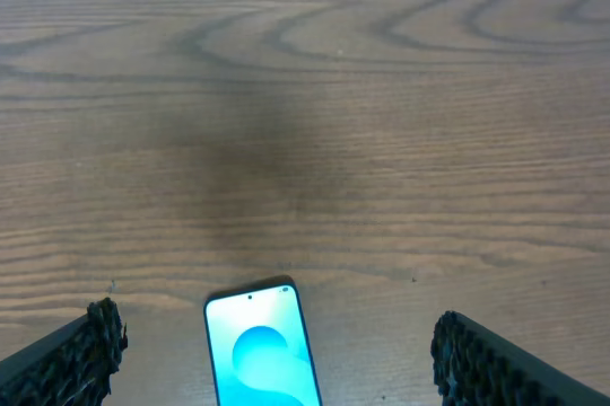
How much further along its pointing direction must the tool tip go to reach the level of the phone at <263, 364>?
A) 9.1 inches
B) 4.8 inches
Answer:
B) 4.8 inches
What lateral offset do the fingertips have to make up to be aligned with the phone at <263, 364>?
Answer:
left: 0.4 inches
How far is the phone at <263, 364> from the tool's pointing line, up or down, in the wrist camera image?
A) up: 6.1 inches
B) down: 6.1 inches
Answer:
B) down: 6.1 inches
